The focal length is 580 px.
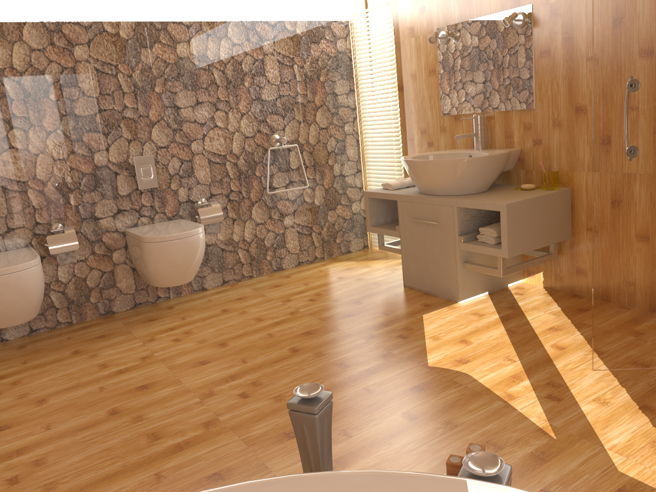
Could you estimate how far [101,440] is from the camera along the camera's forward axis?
2.10 meters

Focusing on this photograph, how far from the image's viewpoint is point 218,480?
1.79 metres

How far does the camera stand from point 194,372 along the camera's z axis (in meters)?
2.60

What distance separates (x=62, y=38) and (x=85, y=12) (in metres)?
0.20

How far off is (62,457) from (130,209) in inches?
71.4

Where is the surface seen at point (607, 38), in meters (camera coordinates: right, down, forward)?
(0.93, -0.69, 1.92)

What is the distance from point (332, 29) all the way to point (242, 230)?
5.17 ft

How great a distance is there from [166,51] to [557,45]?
2.23 metres

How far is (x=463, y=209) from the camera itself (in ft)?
9.98

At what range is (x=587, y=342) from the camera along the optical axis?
8.18 ft

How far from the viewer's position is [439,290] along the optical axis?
326cm

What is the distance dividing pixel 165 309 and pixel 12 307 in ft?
2.96

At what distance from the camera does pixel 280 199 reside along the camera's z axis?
4.08 m

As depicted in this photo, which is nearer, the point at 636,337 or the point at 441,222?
the point at 636,337

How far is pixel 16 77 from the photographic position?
3115mm

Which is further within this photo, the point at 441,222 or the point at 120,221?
the point at 120,221

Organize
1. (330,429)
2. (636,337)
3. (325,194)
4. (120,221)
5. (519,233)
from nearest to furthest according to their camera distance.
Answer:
(330,429), (636,337), (519,233), (120,221), (325,194)

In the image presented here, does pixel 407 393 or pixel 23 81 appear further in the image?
pixel 23 81

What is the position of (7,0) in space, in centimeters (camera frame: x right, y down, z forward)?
(-169, -129, 305)

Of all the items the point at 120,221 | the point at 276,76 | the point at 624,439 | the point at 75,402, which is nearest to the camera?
the point at 624,439

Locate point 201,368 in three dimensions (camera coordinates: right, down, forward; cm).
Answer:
(-58, 56, 264)

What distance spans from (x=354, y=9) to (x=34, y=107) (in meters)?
2.29

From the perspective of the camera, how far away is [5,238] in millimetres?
3187
